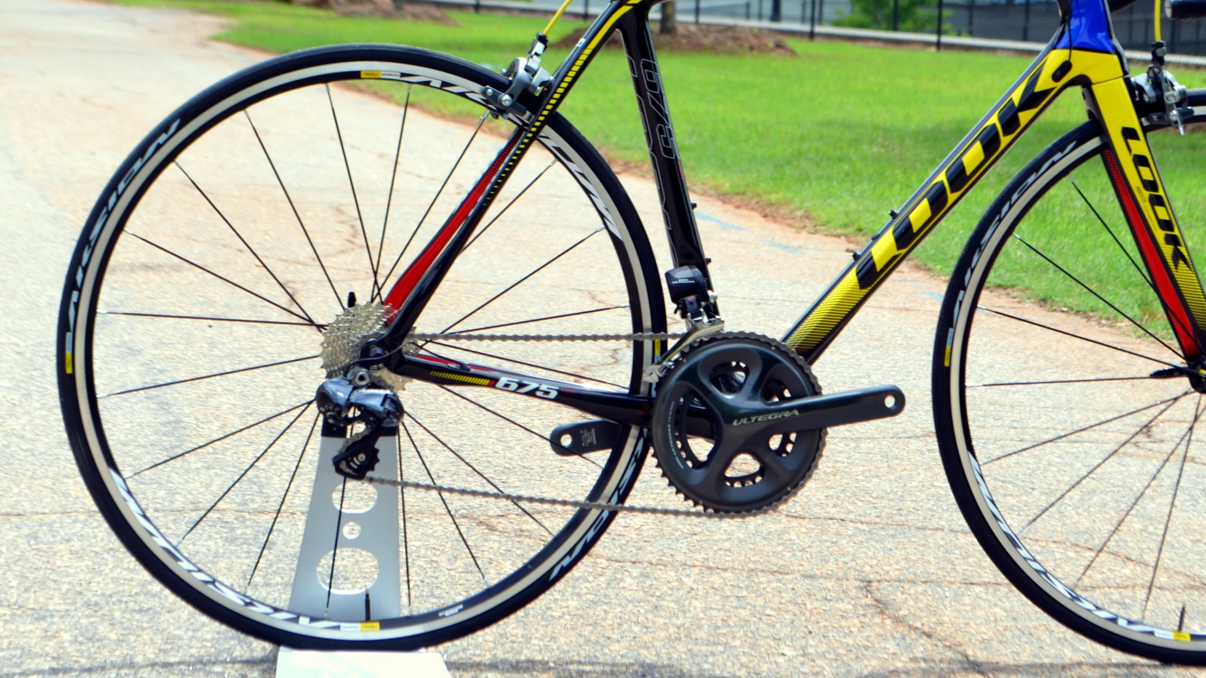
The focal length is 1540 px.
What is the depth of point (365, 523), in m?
2.863
